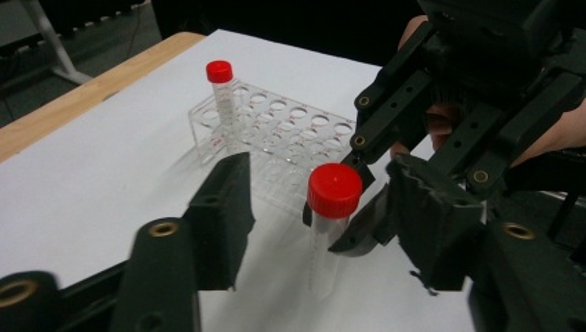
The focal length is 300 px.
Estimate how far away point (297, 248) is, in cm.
27.3
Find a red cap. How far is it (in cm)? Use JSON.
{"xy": [335, 190], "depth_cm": 11.5}
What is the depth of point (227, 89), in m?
0.253
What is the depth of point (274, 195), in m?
0.314
